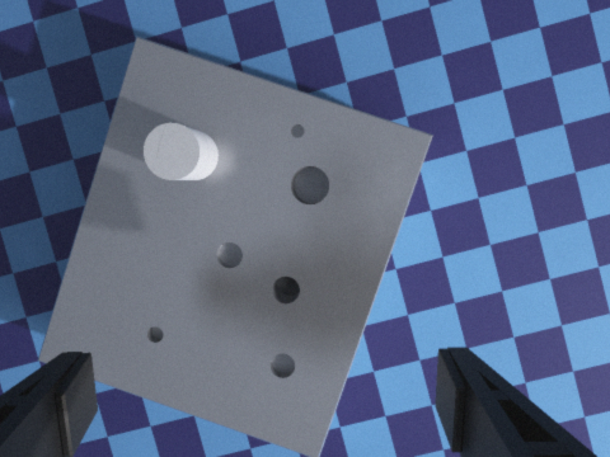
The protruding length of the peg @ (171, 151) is 27 millimetres.
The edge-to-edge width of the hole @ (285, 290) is 9 millimetres.
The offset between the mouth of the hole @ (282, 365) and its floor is 5 millimetres.
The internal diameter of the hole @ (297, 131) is 4 millimetres.
